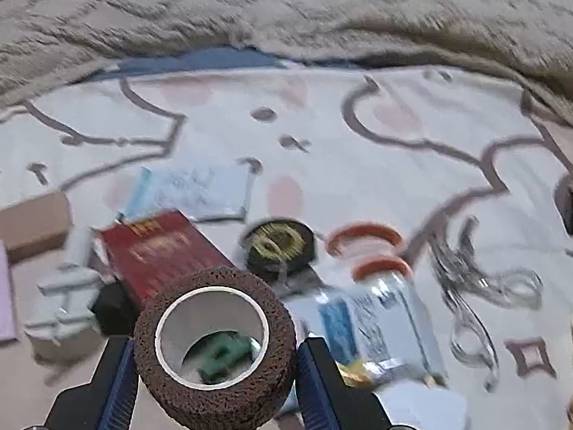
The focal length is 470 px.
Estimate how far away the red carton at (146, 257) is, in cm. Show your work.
Physical size ≈ 5.8 cm
Endpoints: (114, 273), (199, 232)
Size in pixels = √((199 - 114)² + (273 - 232)²) = 94 px
Distance = focal length · physical size / size in pixels = 470 · 5.8 / 94 = 29.0 cm
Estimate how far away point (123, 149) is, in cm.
45.3
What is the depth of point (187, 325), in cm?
13.0
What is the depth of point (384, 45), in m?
0.456
